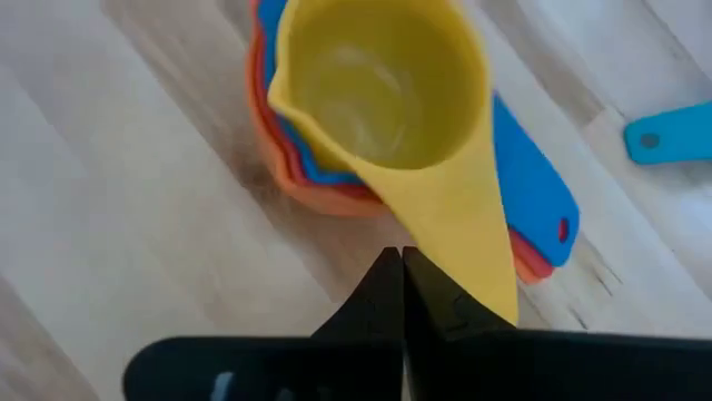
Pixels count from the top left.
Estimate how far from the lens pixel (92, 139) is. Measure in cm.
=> 14.3cm
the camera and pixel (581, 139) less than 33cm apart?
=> yes
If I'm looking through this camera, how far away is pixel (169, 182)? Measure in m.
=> 0.148m
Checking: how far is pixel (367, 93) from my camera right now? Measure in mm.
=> 135mm
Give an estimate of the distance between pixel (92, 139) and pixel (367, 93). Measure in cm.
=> 11.2cm
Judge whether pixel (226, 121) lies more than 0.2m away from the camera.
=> no
